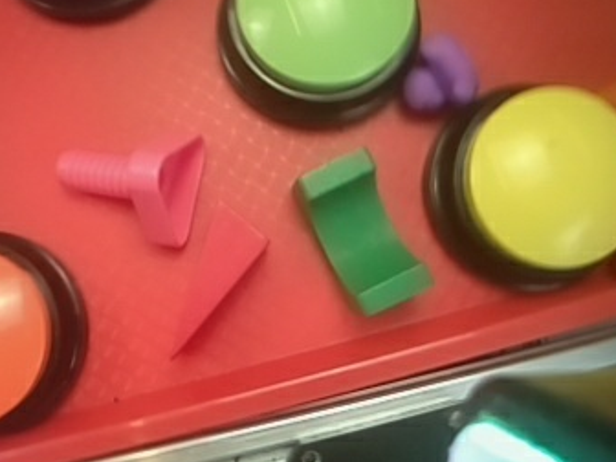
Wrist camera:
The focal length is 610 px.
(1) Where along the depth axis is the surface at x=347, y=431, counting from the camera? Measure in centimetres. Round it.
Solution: About 24 centimetres
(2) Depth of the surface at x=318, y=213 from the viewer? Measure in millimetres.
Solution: About 246 millimetres
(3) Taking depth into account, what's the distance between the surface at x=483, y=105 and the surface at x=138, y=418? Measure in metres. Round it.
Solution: About 0.19 metres
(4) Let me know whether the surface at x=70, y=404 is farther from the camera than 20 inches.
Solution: No
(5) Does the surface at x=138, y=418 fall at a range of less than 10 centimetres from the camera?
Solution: No
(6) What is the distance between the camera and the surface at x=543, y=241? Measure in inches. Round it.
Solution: About 9 inches
